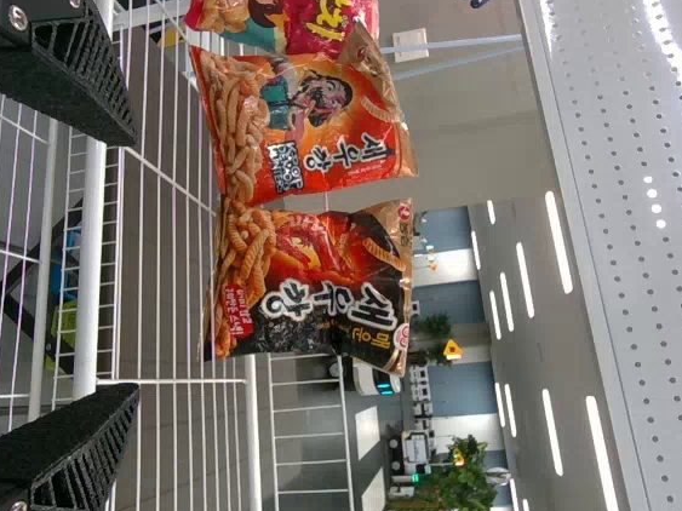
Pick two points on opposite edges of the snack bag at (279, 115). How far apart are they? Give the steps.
Real size ≈ 19.5 cm
Edge pixels: (210, 129), (395, 94)
Apparent size = √((395 - 210)² + (129 - 94)²) = 188 px
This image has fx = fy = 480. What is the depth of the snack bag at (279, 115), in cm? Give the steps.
Distance = focal length · real size / apparent size = 480 · 19.5 / 188 = 49.8 cm
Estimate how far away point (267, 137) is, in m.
0.48
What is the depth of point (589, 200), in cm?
48.2
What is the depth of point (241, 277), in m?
0.45
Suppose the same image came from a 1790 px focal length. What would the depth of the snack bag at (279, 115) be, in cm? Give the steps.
Distance = focal length · real size / apparent size = 1790 · 19.5 / 188 = 185.7 cm
